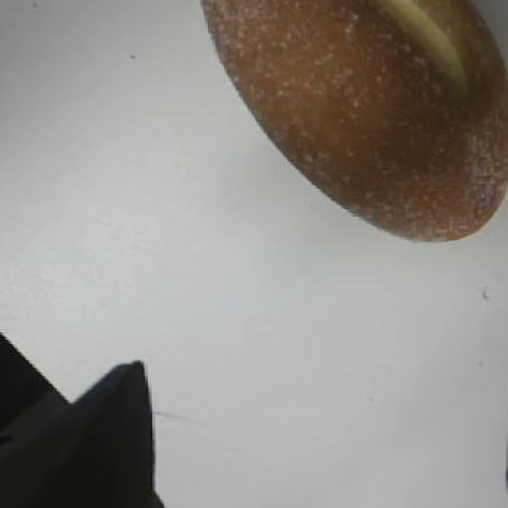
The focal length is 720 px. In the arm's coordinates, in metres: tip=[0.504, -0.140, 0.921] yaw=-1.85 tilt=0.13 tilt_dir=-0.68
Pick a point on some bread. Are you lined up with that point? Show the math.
Bread: pixel (356, 49)
Going straight down, the gripper lands at: (304, 214)
Gap right in the image: about 0.011 m
Gap up in the image: about 0.057 m
Image right, in the arm's axes = (cos(yaw), sin(yaw)) = (cos(-1.85), sin(-1.85)) = (-0.276, -0.961)
Image up, in the arm's axes = (-sin(yaw), cos(yaw)) = (0.961, -0.276)
Move = gap right * image right + gap up * image up = 0.011 * (-0.276, -0.961) + 0.057 * (0.961, -0.276) = (0.052, -0.026) m
Target = tip + move = (0.504, -0.140) + (0.052, -0.026) = (0.556, -0.166) m
Distance to move = sqrt(0.052^2 + (-0.026)^2) = 0.058 m
Lined up (within 0.02 m)? 0.058 >= 0.02, so no
